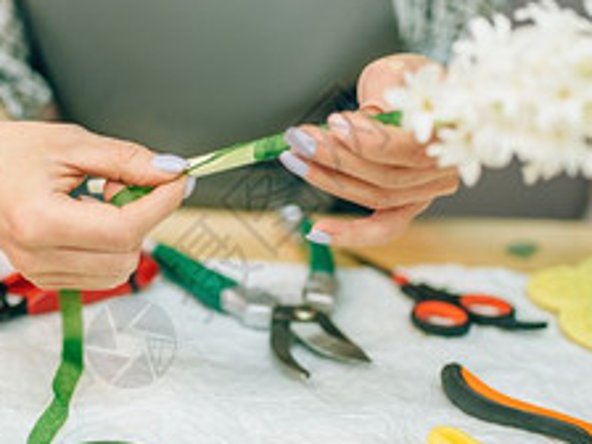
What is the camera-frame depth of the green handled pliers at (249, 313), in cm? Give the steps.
Opposite edges: (148, 251), (370, 359)
True size parallel to the image plane ~ 16.9 cm
Apparent size = sqrt((370 - 148)**2 + (359 - 251)**2) = 247 px
Focal length ~ 890 px
Depth = focal length * true size / apparent size = 890 * 16.9 / 247 = 60.9 cm
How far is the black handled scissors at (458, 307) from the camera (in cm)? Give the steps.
Opposite edges: (355, 262), (546, 322)
True size parallel to the image plane ~ 14.0 cm
Apparent size = sqrt((546 - 355)**2 + (322 - 262)**2) = 200 px
Depth = focal length * true size / apparent size = 890 * 14.0 / 200 = 62.3 cm
